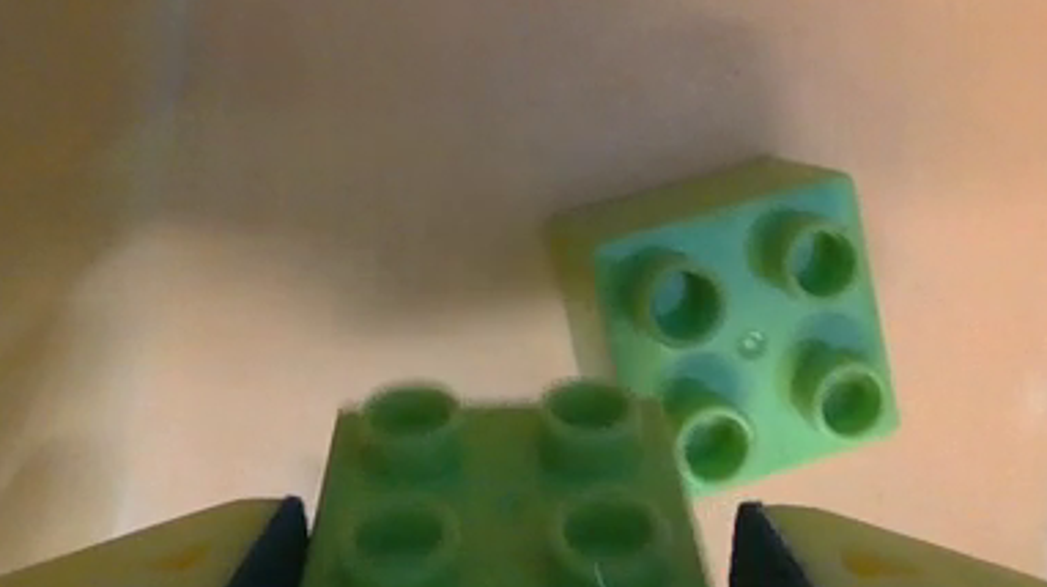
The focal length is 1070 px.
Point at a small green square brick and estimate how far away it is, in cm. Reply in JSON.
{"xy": [716, 292], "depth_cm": 11.9}
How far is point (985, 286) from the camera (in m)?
0.146
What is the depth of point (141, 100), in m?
0.121
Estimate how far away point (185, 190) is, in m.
0.124
